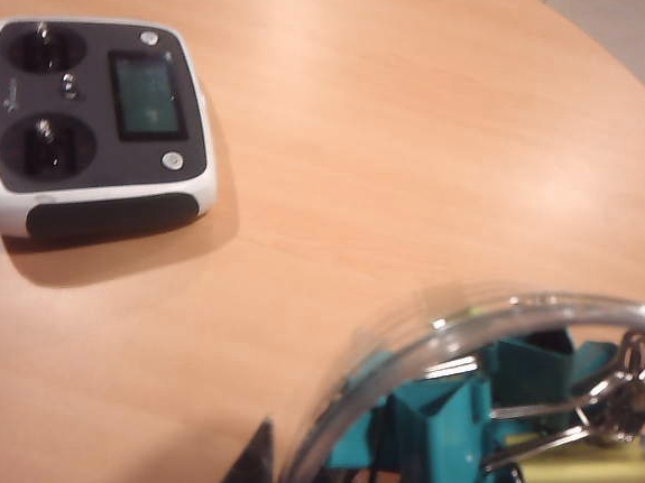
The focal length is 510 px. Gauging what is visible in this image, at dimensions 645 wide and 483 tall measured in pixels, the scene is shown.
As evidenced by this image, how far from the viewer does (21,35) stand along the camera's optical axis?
0.357 meters

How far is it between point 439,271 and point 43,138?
0.911 ft

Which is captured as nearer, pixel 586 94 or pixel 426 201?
pixel 426 201

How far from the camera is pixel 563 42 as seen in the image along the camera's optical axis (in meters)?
0.527

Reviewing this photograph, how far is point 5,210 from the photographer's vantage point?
298 mm

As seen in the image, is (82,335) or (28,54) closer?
(82,335)

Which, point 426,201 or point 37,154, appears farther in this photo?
point 426,201

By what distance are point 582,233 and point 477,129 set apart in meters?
0.125

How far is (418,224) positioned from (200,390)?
0.649 feet

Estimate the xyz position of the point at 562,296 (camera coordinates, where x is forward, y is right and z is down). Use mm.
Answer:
(370, 175, 40)

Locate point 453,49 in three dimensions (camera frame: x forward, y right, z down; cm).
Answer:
(49.8, 12.9, -18.8)

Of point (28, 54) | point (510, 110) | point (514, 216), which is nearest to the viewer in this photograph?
point (28, 54)

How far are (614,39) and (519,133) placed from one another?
5.569ft

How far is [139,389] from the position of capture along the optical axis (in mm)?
307

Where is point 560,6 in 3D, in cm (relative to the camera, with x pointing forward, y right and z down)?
(188.1, 88.4, -87.6)

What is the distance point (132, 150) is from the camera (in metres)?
0.332

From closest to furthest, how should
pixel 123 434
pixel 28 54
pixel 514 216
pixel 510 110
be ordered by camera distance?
pixel 123 434
pixel 28 54
pixel 514 216
pixel 510 110

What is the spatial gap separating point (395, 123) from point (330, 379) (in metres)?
0.230

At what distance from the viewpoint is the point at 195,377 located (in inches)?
12.39

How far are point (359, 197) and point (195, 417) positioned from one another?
19.6cm

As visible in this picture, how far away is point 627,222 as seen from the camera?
0.417 meters

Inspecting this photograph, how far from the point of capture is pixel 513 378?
0.118 m

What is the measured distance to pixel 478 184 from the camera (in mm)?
418
